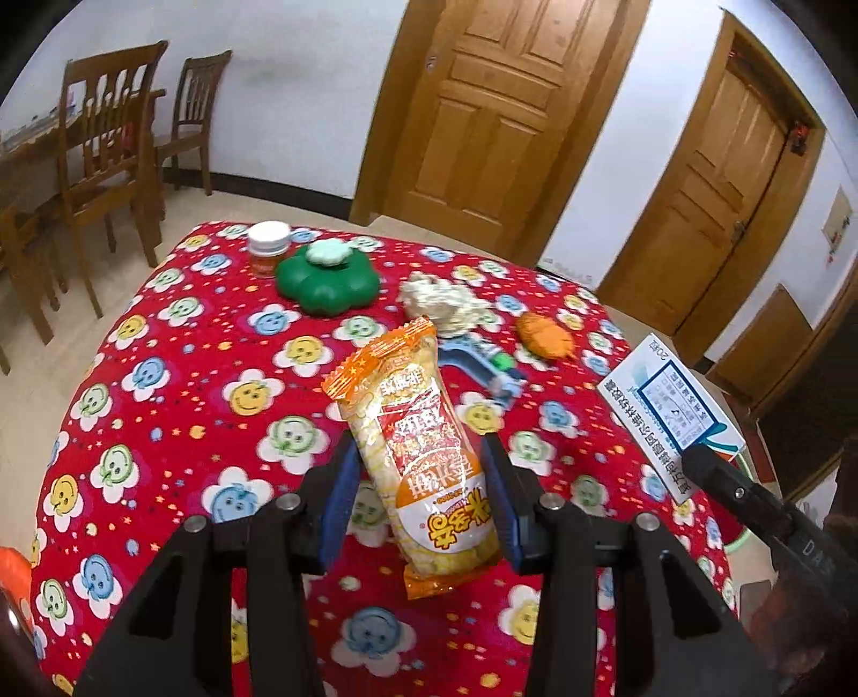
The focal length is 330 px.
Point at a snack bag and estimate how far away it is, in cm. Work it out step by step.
Pixel: (423, 455)
Edge pixels: (371, 479), (468, 438)
Size in pixels = sqrt((468 - 371)^2 + (479 - 438)^2) = 105 px
True size: about 3.6 cm
Distance from the camera = focal length * true size / size in pixels = 330 * 3.6 / 105 = 11.3 cm
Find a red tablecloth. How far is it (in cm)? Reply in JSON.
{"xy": [160, 342], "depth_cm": 19.4}
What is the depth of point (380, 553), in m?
0.151
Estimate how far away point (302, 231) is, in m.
0.351
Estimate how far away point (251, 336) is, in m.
0.227
